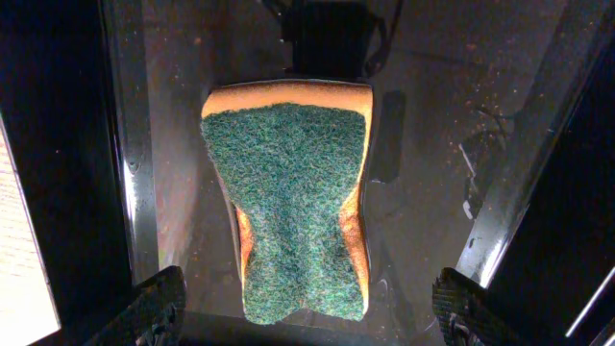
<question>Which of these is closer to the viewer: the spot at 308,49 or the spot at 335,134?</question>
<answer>the spot at 335,134</answer>
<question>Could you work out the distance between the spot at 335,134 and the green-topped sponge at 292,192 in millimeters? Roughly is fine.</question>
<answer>about 23 mm</answer>
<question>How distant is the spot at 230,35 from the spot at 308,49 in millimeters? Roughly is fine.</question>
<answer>about 29 mm</answer>
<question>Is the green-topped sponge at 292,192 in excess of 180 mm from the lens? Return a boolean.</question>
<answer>false</answer>
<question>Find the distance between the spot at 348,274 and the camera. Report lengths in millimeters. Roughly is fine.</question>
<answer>about 111 mm</answer>
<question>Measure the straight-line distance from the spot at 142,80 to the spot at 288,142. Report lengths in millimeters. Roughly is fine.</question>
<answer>about 69 mm</answer>
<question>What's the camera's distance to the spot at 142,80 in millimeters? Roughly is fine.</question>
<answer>about 118 mm</answer>
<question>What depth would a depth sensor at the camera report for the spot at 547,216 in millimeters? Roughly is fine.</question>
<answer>about 125 mm</answer>
